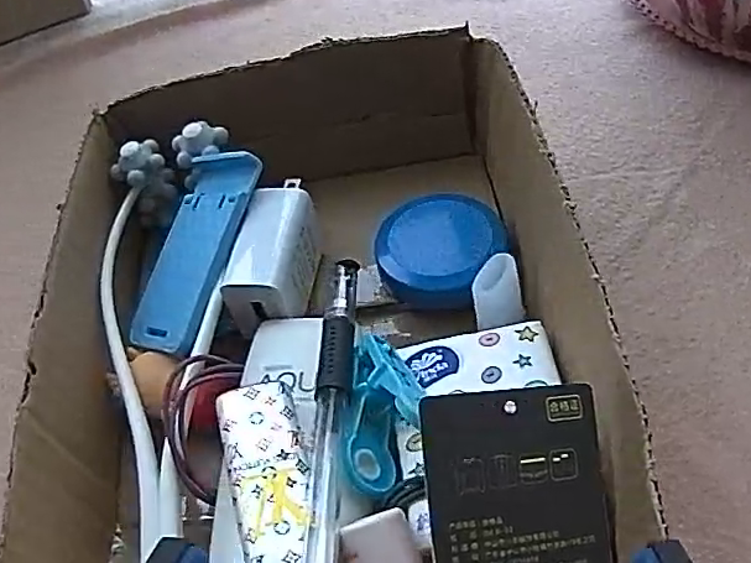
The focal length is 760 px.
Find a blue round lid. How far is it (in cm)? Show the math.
Location: (436, 239)
Endpoints: (375, 251), (504, 251)
Apparent size = 504 - 375 = 129 px
Actual size ≈ 4.8 cm
Depth = focal length · actual size / apparent size = 760 · 4.8 / 129 = 28.3 cm
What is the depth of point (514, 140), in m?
0.28
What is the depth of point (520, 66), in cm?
37.8
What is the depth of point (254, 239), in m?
0.26
